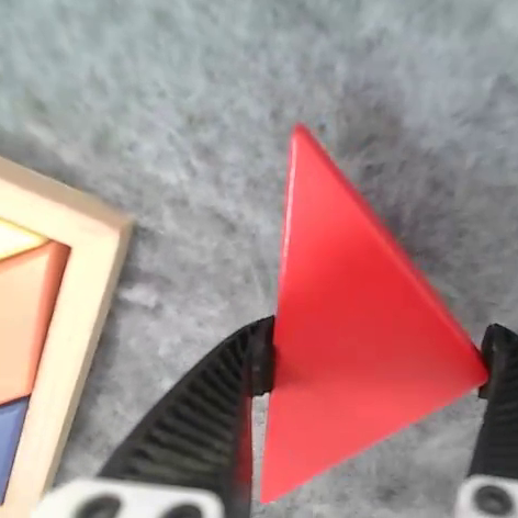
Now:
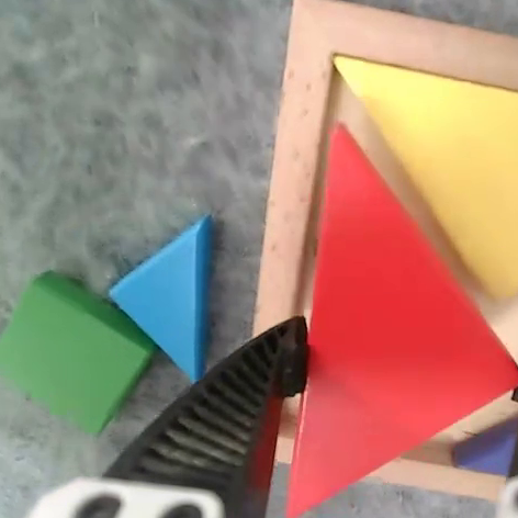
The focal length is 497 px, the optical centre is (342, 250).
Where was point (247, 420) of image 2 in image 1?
on the gripper
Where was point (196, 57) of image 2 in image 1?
out of view
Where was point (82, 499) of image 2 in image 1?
on the gripper
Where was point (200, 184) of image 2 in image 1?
out of view
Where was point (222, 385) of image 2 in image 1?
on the gripper
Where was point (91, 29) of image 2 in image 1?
out of view
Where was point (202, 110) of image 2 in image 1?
out of view
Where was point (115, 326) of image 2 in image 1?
out of view
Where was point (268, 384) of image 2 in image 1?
on the gripper
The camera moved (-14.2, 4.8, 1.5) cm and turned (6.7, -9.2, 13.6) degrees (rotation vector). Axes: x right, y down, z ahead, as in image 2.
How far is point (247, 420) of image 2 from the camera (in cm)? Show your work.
Match in image 1: it moves with the camera, so can't triangulate
Estimated depth ≈ 9.1 cm
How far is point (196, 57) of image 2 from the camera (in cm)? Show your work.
Match in image 1: out of view, so can't triangulate
Estimated depth ≈ 12.0 cm
